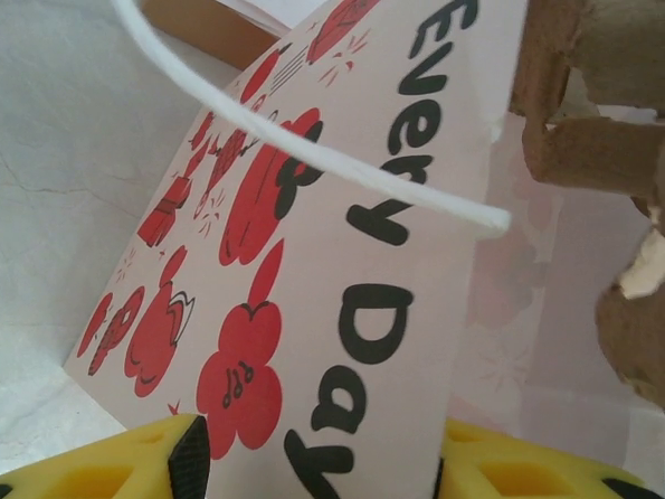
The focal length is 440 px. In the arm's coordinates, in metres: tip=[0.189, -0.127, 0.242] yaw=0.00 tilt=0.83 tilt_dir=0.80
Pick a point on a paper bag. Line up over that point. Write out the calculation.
Paper bag: at (283, 302)
Spot straight below the gripper: (304, 436)
Error right in the picture ≈ 0.005 m (measured parallel to the ground, though from here the point appears left of the landing spot)
Error up in the picture ≈ 0.028 m
Picture right, in the arm's axes = (cos(yaw), sin(yaw)) = (cos(0.00), sin(0.00)) = (1.000, 0.000)
Picture up, in the arm's axes = (-sin(yaw), cos(yaw)) = (0.000, 1.000)
Move = error right × picture right + error up × picture up = 0.005 × (1.000, 0.000) + 0.028 × (0.000, 1.000) = (0.005, 0.028) m
Goal = tip + move = (0.189, -0.127) + (0.005, 0.028) = (0.194, -0.099) m
Distance to move = √(0.005² + 0.028²) = 0.028 m
Lined up before moving (within 0.02 m)? 0.028 ≥ 0.02, so no
